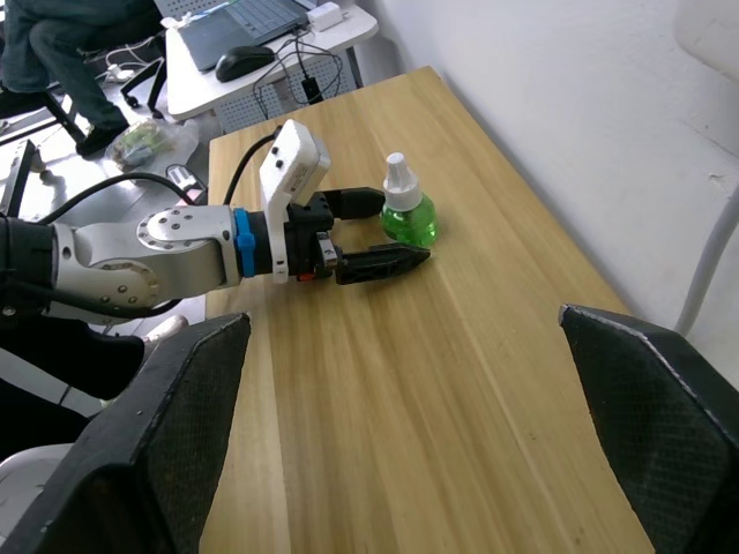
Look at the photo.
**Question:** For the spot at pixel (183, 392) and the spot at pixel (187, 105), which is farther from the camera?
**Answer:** the spot at pixel (187, 105)

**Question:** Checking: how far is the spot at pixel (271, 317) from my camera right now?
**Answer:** ~354 millimetres

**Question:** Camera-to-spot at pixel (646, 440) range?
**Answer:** ~73 millimetres

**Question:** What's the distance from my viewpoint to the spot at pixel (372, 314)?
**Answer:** ~333 millimetres

